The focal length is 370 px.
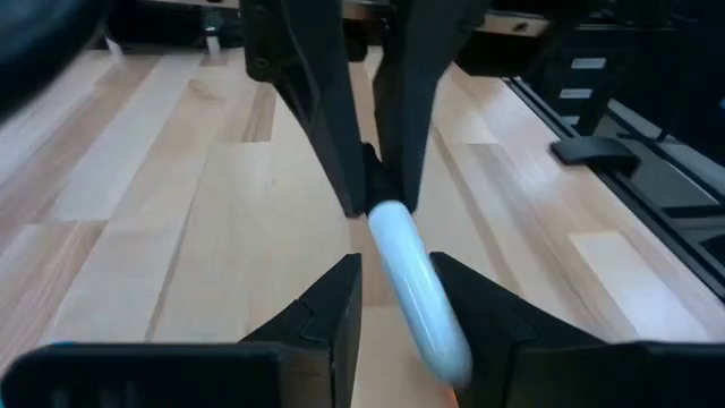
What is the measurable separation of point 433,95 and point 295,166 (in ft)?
0.512

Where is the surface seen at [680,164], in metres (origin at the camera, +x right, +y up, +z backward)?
(1.578, 0.213, -1.815)

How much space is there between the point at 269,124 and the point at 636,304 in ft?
0.887

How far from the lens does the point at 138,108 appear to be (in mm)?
316

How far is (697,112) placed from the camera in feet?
5.914

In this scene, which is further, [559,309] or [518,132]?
[518,132]

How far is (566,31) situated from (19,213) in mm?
304

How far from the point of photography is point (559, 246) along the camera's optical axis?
8.14 inches

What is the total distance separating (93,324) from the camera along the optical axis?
6.36 inches

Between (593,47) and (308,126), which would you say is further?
(593,47)

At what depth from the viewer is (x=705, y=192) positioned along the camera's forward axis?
1622mm

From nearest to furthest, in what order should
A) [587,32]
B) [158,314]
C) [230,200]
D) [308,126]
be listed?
1. [308,126]
2. [158,314]
3. [230,200]
4. [587,32]

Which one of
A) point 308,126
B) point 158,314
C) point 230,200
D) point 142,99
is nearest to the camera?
point 308,126

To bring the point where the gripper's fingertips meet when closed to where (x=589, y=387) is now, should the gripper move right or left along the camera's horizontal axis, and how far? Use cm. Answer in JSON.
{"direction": "right", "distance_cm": 1.6}

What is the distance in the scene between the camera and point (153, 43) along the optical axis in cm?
41.1

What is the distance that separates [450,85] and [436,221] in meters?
0.204

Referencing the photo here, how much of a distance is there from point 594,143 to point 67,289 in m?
0.345

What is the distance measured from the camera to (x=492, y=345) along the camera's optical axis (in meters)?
0.066

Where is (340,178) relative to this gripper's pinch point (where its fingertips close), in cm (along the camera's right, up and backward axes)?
(-1.8, 2.8, -0.2)

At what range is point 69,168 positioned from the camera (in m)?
0.248

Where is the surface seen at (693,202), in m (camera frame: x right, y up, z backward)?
(1.413, 0.022, -1.558)

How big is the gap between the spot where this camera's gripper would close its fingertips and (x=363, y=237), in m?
0.099

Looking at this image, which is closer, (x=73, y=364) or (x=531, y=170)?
(x=73, y=364)

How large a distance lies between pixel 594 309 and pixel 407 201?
0.128 meters

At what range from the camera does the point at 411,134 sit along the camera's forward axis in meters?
0.114

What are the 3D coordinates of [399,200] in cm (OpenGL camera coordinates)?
(1.0, 0.2, -11.0)

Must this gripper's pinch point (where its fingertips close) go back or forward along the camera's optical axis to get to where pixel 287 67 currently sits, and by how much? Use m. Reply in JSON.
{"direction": "forward", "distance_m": 0.024}
